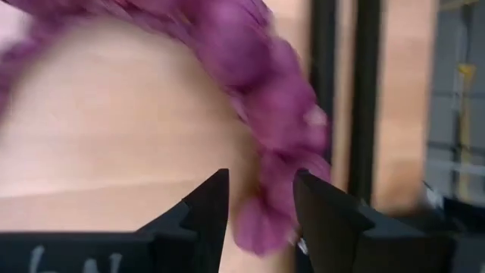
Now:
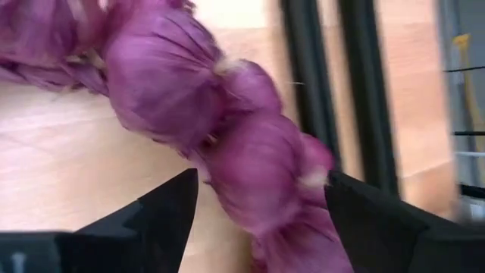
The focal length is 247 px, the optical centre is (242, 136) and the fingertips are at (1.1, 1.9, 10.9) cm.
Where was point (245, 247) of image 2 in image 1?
[254, 174]
